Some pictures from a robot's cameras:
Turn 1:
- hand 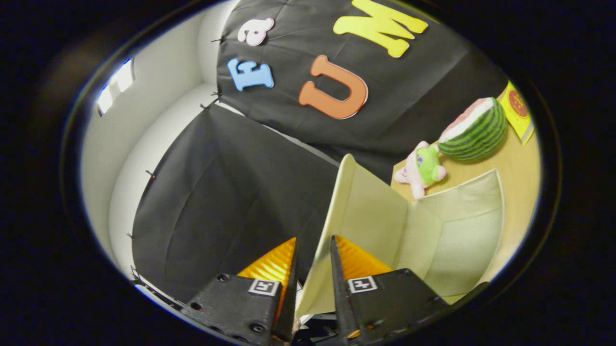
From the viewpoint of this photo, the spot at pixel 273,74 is 0.619 m away.
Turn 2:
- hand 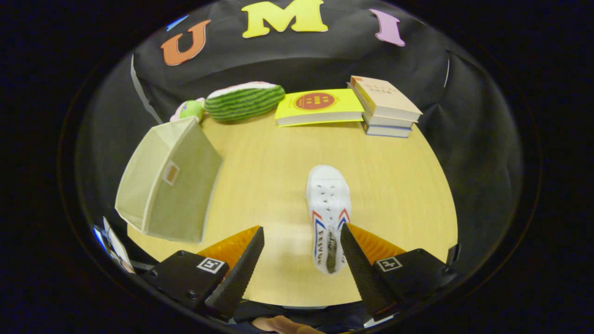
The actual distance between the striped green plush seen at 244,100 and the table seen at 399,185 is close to 0.522 m.
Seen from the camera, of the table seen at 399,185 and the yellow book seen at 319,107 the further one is the yellow book.
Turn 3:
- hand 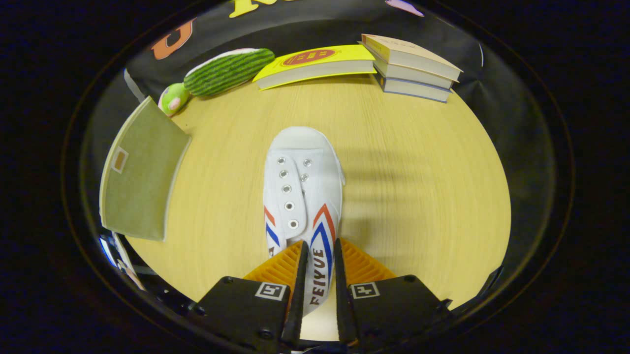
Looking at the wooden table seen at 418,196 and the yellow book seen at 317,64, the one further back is the yellow book.
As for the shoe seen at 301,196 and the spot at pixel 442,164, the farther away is the spot at pixel 442,164.
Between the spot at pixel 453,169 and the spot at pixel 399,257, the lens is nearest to the spot at pixel 399,257.
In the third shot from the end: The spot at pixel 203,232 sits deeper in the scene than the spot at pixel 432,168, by 0.354 m.
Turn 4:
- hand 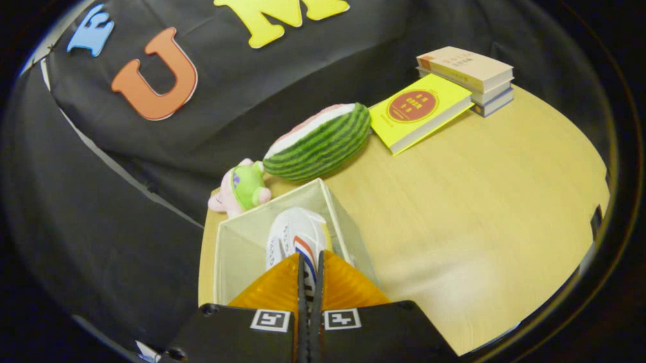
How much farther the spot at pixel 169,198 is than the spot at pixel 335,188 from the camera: 0.284 m.
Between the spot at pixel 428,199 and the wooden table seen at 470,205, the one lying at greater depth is the spot at pixel 428,199.
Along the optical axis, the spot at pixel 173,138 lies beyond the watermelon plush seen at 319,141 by 0.159 m.
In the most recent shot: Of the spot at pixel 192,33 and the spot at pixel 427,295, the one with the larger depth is the spot at pixel 192,33.
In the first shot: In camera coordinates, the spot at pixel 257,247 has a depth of 0.806 m.
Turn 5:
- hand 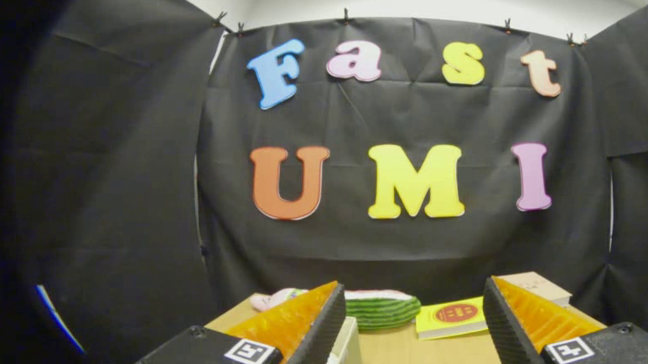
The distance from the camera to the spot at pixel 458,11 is 0.976 m.
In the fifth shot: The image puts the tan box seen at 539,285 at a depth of 0.596 m.
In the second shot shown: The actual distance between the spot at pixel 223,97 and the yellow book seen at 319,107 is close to 0.309 m.
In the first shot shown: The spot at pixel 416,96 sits 0.421 m from the camera.
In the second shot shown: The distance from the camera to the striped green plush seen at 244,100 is 0.400 m.
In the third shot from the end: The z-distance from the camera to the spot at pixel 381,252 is 0.146 m.
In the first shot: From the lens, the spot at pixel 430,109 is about 0.425 m away.
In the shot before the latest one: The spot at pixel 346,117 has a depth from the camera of 0.449 m.
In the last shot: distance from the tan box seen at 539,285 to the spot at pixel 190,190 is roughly 1.430 m
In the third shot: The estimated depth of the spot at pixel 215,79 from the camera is 0.261 m.
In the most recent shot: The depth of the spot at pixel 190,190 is 1.129 m.
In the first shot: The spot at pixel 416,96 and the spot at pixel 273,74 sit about 0.682 m from each other.
